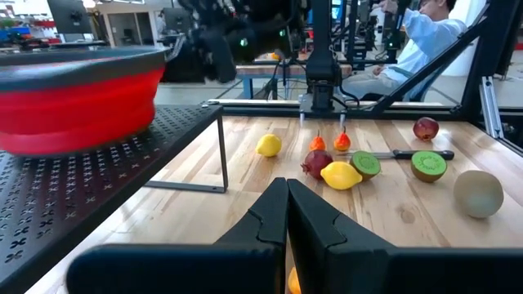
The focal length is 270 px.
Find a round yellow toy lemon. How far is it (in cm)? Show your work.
Location: (340, 175)
Opposite edges: (332, 162), (349, 187)
Size in the image = sqrt((349 - 332)^2 + (187 - 162)^2) = 30 px
True size: about 4.5 cm
Depth = focal length * true size / size in the image = 270 * 4.5 / 30 = 40.5 cm
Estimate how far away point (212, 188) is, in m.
0.429
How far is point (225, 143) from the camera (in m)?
0.598
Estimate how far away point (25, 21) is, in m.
3.387
